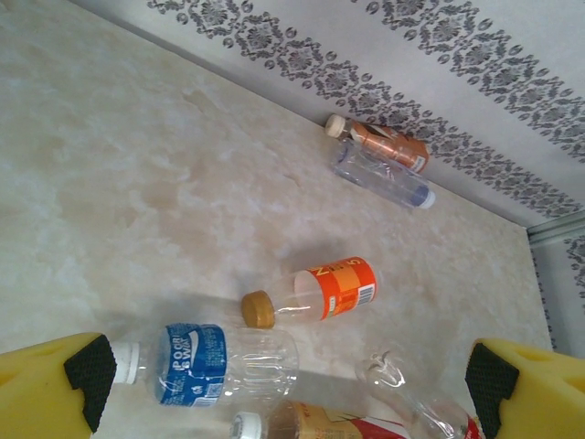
Viewing this photo on a small screen that starts at the top and scrolls down, which of the orange-label bottle at (334, 288) or the blue-label bottle at (215, 363) comes into view first?
Answer:
The orange-label bottle
If the orange-label bottle at (334, 288) were spun around to face directly toward the blue-label bottle at (215, 363), which side of the picture would it be facing, right or left?
Answer:
Left
If a perception system reported the blue-label bottle at (215, 363)'s side relative to the gripper in the camera view with left and right swapped by a bug, which side would it report, left or right?
Answer:
Right
If the arm jogs its gripper a bit to the left in the camera image, does that move it toward or away from the orange-label bottle at (334, 288)?
Answer:
Away from
